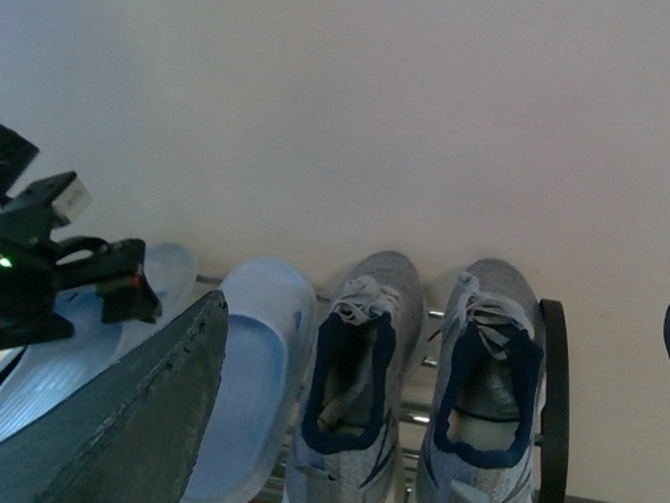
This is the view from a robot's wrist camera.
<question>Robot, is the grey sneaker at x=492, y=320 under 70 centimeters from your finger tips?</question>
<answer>yes</answer>
